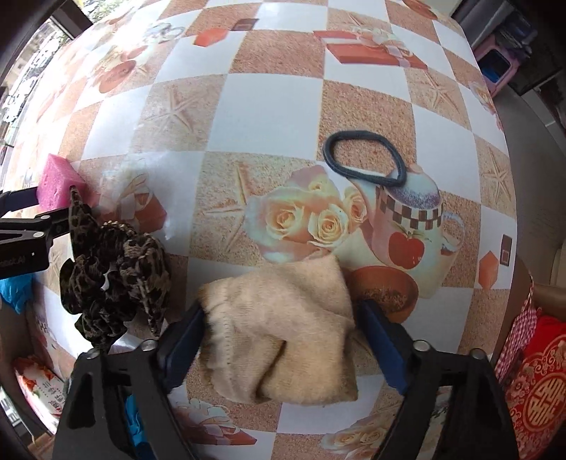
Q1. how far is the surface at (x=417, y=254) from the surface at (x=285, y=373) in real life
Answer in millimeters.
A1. ~96 millimeters

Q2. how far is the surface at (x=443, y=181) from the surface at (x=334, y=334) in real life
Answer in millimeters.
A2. ~116 millimeters

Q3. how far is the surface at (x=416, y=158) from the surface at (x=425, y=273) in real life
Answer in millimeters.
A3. ~71 millimeters

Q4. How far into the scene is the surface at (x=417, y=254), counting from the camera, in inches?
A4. ~4.4 inches

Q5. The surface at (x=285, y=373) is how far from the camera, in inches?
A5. ~3.4 inches

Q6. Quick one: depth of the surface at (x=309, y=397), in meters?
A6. ~0.078 meters

